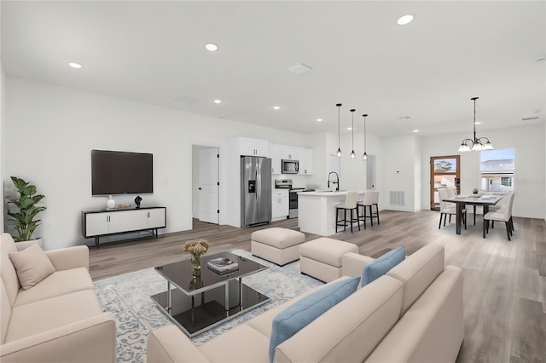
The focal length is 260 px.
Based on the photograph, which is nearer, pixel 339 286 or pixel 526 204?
pixel 339 286

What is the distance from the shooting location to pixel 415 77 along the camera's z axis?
157 inches

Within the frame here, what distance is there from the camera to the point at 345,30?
272 centimetres

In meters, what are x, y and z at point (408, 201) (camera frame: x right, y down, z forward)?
(4.91, 0.73, 9.27)

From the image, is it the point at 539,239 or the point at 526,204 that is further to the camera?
the point at 526,204

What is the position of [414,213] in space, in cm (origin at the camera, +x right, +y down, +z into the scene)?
(484, 110, 876)

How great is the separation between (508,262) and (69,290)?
5389 mm

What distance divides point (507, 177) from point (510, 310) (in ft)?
25.6

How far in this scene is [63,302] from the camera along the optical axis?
1789mm

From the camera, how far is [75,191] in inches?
180

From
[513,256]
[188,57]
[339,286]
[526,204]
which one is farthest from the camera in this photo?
[526,204]

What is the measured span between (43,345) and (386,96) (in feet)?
17.9

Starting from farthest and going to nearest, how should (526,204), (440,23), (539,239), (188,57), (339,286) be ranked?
(526,204) > (539,239) > (188,57) > (440,23) > (339,286)

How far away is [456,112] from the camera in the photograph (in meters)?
6.06

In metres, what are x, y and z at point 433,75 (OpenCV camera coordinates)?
(2.45, -1.62, 3.89)

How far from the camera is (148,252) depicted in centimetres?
430

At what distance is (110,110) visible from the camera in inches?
194

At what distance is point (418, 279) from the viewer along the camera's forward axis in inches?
56.2

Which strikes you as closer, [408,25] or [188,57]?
[408,25]

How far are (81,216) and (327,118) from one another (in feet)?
18.8

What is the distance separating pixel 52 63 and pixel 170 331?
415cm

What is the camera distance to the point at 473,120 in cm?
686

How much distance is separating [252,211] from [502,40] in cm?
544
